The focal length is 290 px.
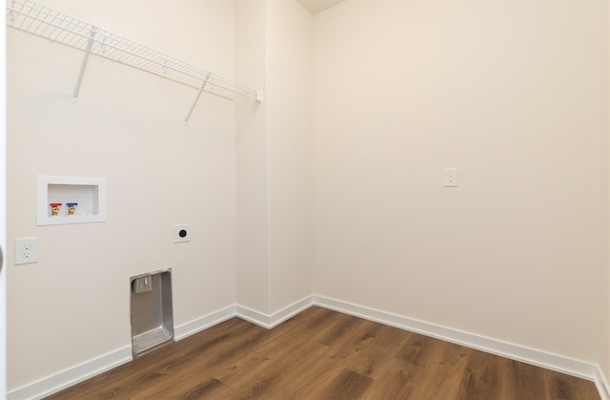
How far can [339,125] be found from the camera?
8.32 feet

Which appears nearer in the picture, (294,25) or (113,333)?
(113,333)

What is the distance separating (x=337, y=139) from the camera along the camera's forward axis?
2.55 metres

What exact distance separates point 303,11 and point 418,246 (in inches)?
87.7

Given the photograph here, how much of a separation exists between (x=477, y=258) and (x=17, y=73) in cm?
275

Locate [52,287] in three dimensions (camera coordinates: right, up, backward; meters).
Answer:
(-1.31, -0.46, -1.52)

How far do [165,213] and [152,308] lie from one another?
0.67 metres

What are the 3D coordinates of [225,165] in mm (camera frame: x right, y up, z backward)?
(-651, 281, -2396)

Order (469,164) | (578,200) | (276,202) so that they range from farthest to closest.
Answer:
(276,202), (469,164), (578,200)

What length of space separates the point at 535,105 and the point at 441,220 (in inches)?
34.1

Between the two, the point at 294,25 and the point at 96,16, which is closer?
the point at 96,16

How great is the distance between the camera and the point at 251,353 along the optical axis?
1.89 m

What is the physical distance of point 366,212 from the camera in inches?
94.6

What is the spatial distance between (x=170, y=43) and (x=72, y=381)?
6.94ft

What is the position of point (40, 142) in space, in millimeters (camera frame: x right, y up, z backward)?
(-1335, 289, -1479)

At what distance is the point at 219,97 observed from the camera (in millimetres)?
2330

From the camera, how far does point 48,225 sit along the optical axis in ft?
4.95

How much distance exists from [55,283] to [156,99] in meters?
1.22

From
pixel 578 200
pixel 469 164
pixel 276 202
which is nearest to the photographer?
pixel 578 200

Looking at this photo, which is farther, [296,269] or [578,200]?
[296,269]

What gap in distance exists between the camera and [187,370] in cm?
171

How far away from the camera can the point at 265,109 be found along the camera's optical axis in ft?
7.41

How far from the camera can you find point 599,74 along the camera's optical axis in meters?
1.57
